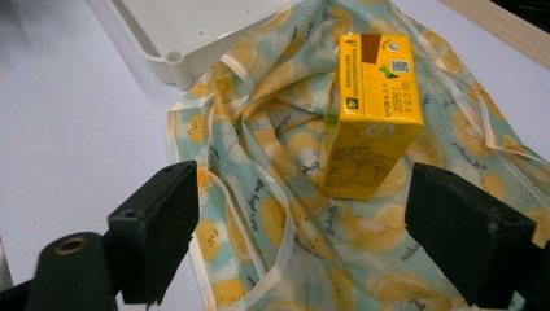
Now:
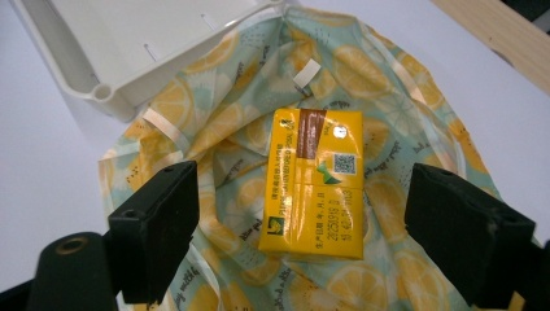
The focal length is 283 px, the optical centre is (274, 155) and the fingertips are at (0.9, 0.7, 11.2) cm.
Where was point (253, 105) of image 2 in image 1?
[304, 63]
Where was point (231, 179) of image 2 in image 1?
[280, 132]
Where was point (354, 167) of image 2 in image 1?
[408, 68]
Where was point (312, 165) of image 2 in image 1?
[375, 67]
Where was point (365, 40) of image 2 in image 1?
[393, 18]
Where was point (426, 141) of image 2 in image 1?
[451, 98]
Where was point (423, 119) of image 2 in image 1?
[448, 79]
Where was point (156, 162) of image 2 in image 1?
[223, 104]
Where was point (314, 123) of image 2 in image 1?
[373, 42]
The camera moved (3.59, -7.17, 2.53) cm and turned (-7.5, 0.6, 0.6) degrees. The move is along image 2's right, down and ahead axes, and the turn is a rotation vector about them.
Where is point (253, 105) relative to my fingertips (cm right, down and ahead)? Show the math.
Match in image 1: (304, 63)
Lens distortion: small
Corrected for the turn = (304, 63) rotated by (7.5, -0.6, -0.6) degrees = (301, 20)
Disparity in y = 20 − 105 = -85 px
Pixels from centre = 20 − 155 = -135 px
Depth = (focal length × move down − pixels from centre × move ahead) ÷ disparity = (283 × (-7.17) − (-135) × 2.53) ÷ (-85) = (-2029.11 − (-341.55)) ÷ (-85) = -1687.56 ÷ (-85) = 19.9 cm
Right of the camera = (x − centre x) × depth ÷ focal length = (253 − 274) × 19.9 ÷ 283 = -1.5 cm
Down from the camera = (y − centre y) × depth ÷ focal length = (105 − 155) × 19.9 ÷ 283 = -3.5 cm
From the fingertips = (right, down, depth) − fingertips = (-1.5, -3.5, 19.9) − (0.9, 0.7, 11.2) = (-2.4, -4.2, 8.7) cm
If I closed now, would that point be between the fingertips? no
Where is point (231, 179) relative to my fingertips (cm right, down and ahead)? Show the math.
Match in image 1: (280, 132)
Lens distortion: small
Corrected for the turn = (280, 132) rotated by (7.5, -0.6, -0.6) degrees = (277, 94)
Disparity in y = 94 − 179 = -85 px
Pixels from centre = 94 − 155 = -61 px
Depth = (focal length × move down − pixels from centre × move ahead) ÷ disparity = (283 × (-7.17) − (-61) × 2.53) ÷ (-85) = (-2029.11 − (-154.33)) ÷ (-85) = -1874.78 ÷ (-85) = 22.1 cm
Right of the camera = (x − centre x) × depth ÷ focal length = (231 − 274) × 22.1 ÷ 283 = -3.4 cm
Down from the camera = (y − centre y) × depth ÷ focal length = (179 − 155) × 22.1 ÷ 283 = 1.9 cm
From the fingertips = (right, down, depth) − fingertips = (-3.4, 1.9, 22.1) − (0.9, 0.7, 11.2) = (-4.3, 1.2, 10.9) cm
If I closed now, would that point be between the fingertips? no
